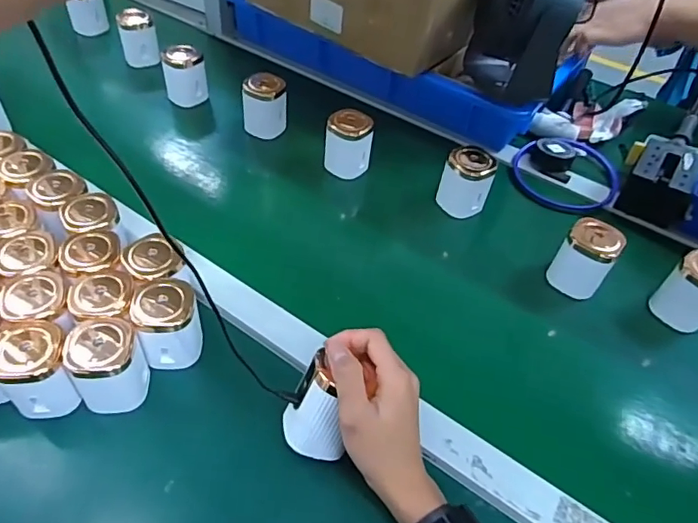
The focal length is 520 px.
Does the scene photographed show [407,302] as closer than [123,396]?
No

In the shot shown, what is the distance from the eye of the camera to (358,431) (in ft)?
1.251

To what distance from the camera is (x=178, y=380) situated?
0.492m

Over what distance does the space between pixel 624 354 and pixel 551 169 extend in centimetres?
26.2

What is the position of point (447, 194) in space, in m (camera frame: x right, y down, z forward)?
(0.126, -0.085, 0.676)

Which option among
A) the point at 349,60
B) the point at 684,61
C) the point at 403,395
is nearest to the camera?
the point at 403,395

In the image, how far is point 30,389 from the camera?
1.420ft

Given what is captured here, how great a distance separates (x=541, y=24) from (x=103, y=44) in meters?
0.741

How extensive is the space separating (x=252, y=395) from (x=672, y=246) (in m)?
0.530

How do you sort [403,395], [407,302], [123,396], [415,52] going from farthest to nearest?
1. [407,302]
2. [415,52]
3. [123,396]
4. [403,395]

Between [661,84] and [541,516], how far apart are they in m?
1.048

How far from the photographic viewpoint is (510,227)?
83.3 centimetres

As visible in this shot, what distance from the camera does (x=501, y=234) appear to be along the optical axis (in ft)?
2.761

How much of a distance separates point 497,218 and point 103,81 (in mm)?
744

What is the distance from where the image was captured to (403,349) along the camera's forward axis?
2.985 ft

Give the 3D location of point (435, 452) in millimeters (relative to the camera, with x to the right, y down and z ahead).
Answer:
(76, 167, 462)

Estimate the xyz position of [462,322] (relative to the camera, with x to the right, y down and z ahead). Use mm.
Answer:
(183, 100, 860)

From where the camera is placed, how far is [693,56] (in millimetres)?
1111

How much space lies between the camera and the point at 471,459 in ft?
1.507

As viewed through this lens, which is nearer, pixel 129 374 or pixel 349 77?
pixel 129 374

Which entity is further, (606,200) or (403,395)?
(606,200)

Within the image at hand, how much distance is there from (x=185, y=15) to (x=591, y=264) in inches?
33.07

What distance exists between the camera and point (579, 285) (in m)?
0.600
